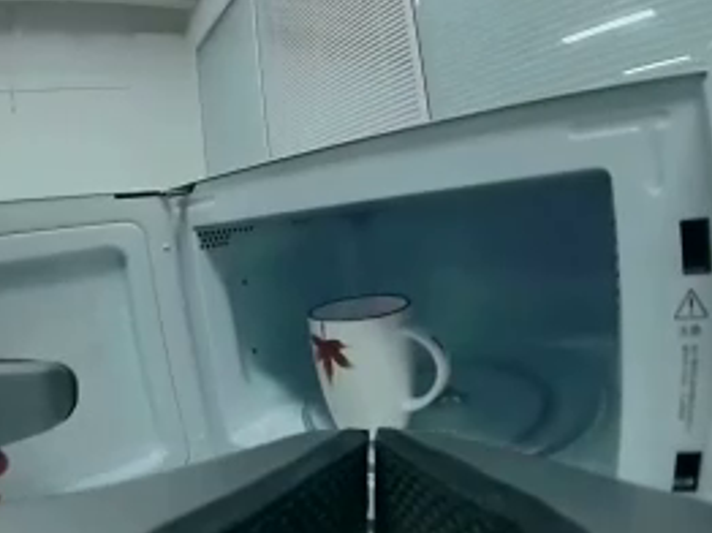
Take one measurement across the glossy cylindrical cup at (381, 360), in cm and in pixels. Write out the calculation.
Real span ≈ 8.3 cm
Edge pixels: (319, 377), (435, 346)
Span in pixels = √((435 - 319)² + (377 - 346)²) = 120 px
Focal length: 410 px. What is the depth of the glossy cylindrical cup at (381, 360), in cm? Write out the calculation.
Distance from the camera = focal length × real span / span in pixels = 410 × 8.3 / 120 = 28.4 cm
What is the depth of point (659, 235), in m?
0.15
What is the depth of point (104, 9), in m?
2.61
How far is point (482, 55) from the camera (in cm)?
100.3
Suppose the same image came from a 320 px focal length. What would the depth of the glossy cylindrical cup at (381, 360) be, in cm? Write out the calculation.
Distance from the camera = focal length × real span / span in pixels = 320 × 8.3 / 120 = 22.1 cm
